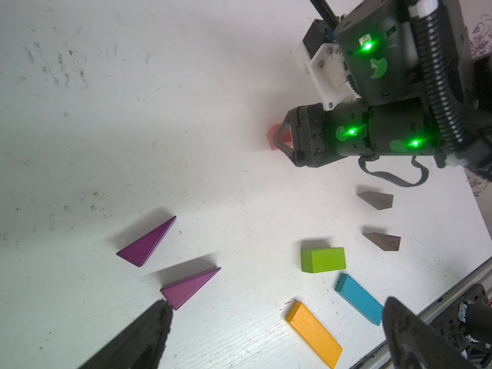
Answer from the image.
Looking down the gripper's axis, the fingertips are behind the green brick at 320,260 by 16.9 centimetres.
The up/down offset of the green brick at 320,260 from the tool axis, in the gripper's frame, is 13.9 centimetres down.
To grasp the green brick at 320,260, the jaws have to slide right.
